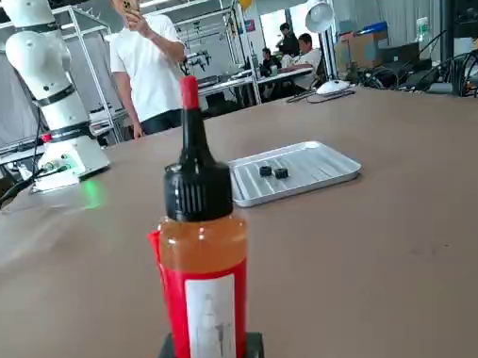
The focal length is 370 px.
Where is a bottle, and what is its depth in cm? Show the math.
Pixel: (203, 275)
Edges: (157, 255), (246, 255)
Size in the image = 246 - 157 = 89 px
Real size ~ 2.9 cm
Depth = focal length * real size / size in the image = 370 * 2.9 / 89 = 12.1 cm
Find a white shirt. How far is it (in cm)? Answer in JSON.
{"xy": [146, 68], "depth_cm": 225.2}
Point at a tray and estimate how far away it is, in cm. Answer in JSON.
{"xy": [330, 162], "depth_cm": 61.5}
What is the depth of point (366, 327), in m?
0.257
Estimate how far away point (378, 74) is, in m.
1.325
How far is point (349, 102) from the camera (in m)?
1.169
